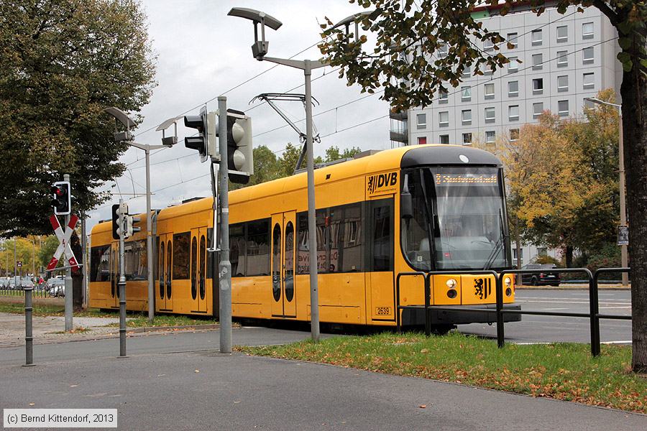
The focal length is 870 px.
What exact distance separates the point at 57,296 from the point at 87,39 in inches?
1623

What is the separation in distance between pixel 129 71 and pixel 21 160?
581 centimetres

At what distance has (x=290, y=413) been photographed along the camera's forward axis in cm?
748

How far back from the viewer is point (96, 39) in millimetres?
34344

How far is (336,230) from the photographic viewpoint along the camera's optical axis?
1753cm

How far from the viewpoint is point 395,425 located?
6.79 metres

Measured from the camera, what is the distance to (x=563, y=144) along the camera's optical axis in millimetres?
55281

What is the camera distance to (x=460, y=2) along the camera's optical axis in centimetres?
955

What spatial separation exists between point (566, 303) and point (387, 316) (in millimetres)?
9326

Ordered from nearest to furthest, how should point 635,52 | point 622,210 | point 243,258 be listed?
point 635,52
point 243,258
point 622,210

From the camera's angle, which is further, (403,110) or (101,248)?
(101,248)

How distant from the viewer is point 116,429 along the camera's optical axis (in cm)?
691

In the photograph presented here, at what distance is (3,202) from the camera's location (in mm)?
34062

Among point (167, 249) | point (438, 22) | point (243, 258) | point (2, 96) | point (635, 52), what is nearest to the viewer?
point (635, 52)

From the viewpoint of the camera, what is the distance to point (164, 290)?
27.4m

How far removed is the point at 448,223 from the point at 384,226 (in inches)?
50.7

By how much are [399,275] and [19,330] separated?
12.6 m

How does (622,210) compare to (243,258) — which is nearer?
(243,258)

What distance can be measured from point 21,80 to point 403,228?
833 inches

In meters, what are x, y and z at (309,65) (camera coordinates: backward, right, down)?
(-15.54, -0.25, -2.70)

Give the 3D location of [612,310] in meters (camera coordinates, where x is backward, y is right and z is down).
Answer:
(-10.86, 3.62, 1.19)

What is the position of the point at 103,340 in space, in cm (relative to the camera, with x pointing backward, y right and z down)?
(-1819, -462, 263)

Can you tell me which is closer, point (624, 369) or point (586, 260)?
point (624, 369)
